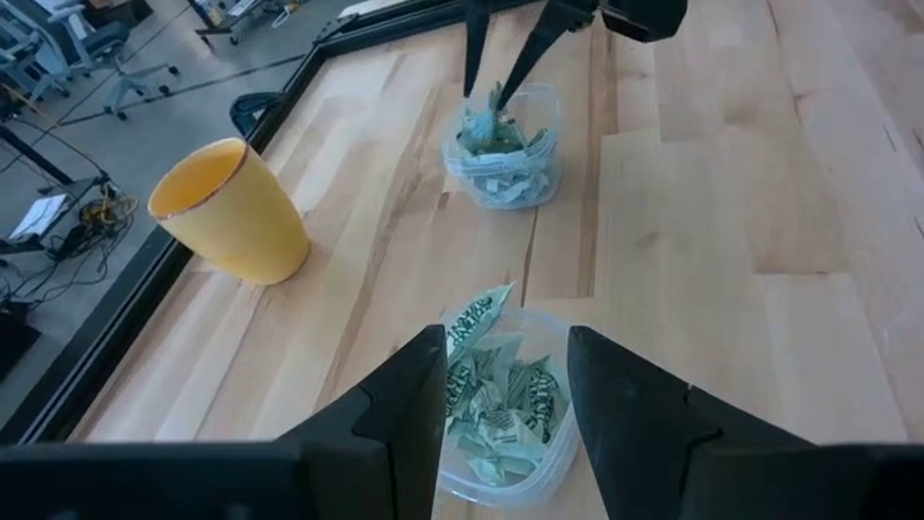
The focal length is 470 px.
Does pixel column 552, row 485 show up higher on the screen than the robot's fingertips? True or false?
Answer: False.
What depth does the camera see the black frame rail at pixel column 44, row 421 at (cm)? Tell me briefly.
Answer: Around 36.6cm.
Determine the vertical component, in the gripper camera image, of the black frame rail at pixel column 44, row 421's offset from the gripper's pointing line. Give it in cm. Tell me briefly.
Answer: 18.6cm down.
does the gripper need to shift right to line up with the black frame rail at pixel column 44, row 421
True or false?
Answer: False.
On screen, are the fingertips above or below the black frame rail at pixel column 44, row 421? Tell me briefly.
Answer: The fingertips appear above the black frame rail at pixel column 44, row 421 in the image.
